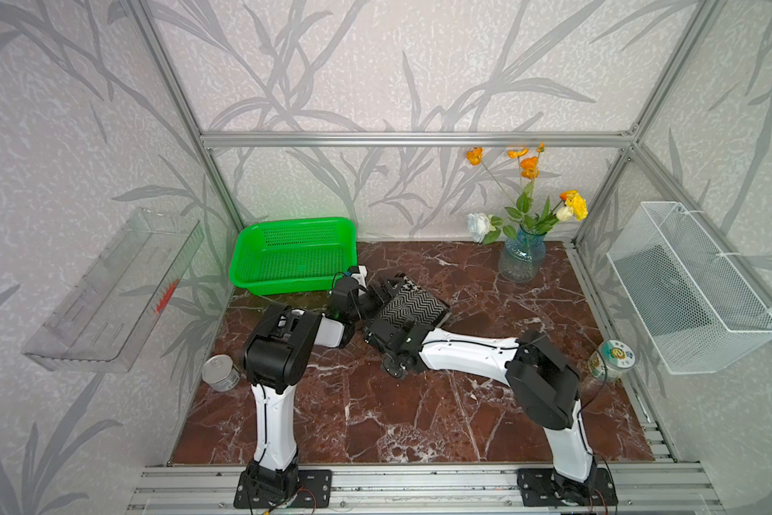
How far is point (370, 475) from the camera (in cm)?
78.0
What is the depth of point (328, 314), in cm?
83.9
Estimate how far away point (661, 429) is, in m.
0.871
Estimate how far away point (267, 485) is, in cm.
65.4
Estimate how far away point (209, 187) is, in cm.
104.8
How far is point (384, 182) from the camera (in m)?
1.097
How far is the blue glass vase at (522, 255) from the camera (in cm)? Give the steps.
Edges: (499, 250), (544, 260)
True size: about 13.1 cm
Size in the image = sqrt((544 - 499)^2 + (260 - 250)^2) = 46 px
Focal length: about 350 px
Depth = focal length * true size / size in the image = 350 * 13.1 / 46 = 99.7 cm
